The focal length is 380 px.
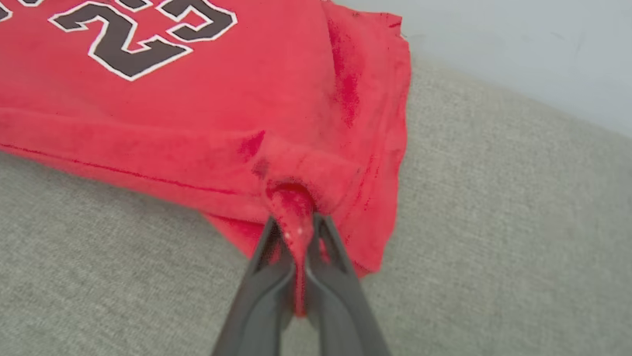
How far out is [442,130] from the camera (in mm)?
240

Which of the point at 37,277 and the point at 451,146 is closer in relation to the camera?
the point at 37,277

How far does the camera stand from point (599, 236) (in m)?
0.219

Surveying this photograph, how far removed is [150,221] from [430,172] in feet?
0.487

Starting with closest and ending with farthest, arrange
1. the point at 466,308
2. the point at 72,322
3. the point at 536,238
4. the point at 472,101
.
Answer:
the point at 72,322 → the point at 466,308 → the point at 536,238 → the point at 472,101

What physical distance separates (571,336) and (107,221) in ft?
0.707

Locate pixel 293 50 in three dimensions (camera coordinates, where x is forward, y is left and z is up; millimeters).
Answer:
(218, 14, 74)

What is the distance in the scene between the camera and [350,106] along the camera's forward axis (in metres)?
0.211

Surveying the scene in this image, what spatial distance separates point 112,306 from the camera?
5.37 inches

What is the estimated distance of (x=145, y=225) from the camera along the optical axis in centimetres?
15.7

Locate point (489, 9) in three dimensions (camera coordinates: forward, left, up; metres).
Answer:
(0.401, -0.176, 0.173)

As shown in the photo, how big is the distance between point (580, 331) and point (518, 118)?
0.475 ft

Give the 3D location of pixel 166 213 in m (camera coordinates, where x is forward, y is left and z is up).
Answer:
(0.162, 0.067, -0.015)

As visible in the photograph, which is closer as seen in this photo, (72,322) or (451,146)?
(72,322)

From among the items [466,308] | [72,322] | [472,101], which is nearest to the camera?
[72,322]

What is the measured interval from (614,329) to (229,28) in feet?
0.857

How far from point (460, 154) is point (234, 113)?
13.7 cm

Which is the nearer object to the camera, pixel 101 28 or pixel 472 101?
pixel 101 28

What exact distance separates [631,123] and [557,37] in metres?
0.142

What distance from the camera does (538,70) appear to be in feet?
1.413

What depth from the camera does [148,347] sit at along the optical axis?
132mm

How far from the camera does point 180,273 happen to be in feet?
0.490

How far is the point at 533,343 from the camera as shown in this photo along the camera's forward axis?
170 millimetres
